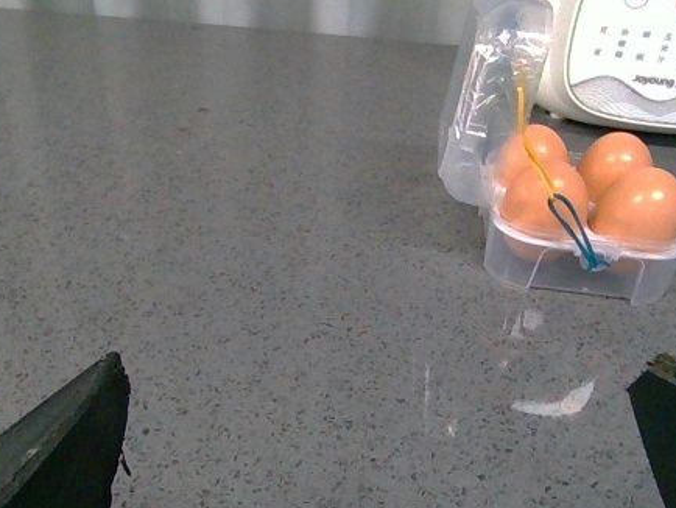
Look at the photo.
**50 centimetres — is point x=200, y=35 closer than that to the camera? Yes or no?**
No.

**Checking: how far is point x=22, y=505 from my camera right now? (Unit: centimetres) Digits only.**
7.0

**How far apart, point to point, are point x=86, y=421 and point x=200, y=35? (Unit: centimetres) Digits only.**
72.8

